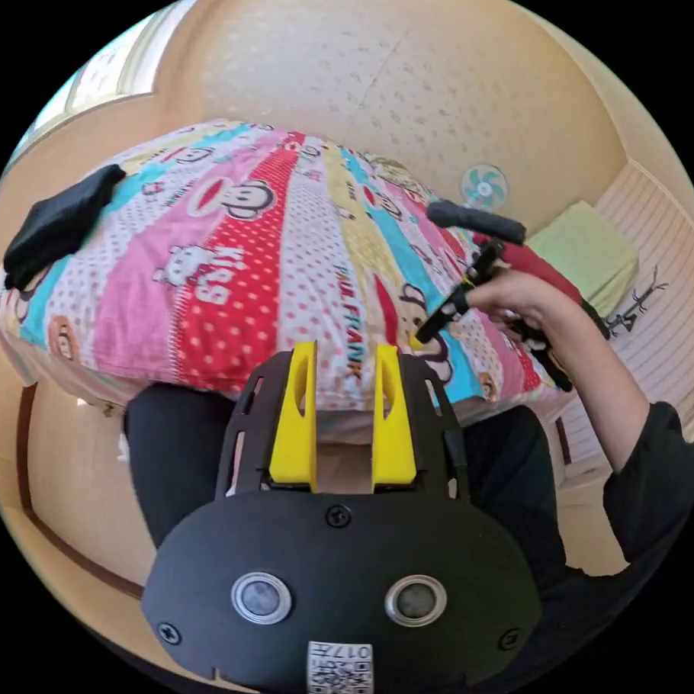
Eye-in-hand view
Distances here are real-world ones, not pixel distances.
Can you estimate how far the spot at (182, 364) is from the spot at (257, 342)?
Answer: Approx. 85 millimetres.
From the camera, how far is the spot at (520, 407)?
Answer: Approx. 408 millimetres.
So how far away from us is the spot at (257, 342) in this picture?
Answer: Approx. 215 millimetres.
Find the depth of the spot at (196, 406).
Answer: Approx. 193 millimetres.
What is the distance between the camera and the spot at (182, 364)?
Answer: Approx. 185 millimetres.
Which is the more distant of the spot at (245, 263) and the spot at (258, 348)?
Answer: The spot at (245, 263).
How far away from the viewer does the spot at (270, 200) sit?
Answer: Approx. 371 millimetres.
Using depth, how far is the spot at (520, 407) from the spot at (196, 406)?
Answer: Approx. 624 millimetres.
